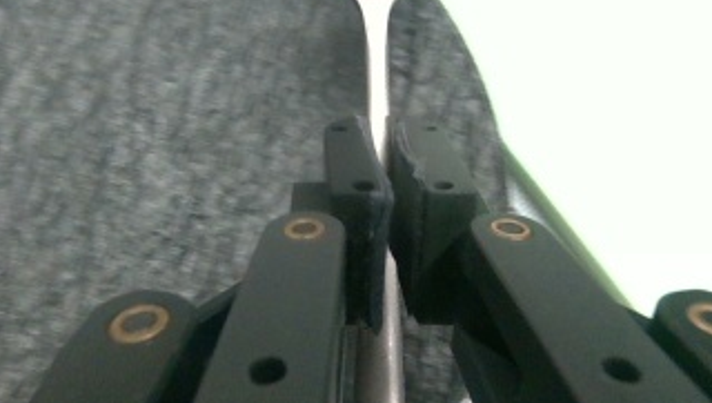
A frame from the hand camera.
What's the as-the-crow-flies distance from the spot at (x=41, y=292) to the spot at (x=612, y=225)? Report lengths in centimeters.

18.2

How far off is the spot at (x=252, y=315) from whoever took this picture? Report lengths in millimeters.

62

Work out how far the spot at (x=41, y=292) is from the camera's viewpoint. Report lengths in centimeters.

12.5

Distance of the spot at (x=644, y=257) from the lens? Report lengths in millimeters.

174

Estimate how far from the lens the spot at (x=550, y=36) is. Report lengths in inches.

7.1

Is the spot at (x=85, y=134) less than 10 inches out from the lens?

yes

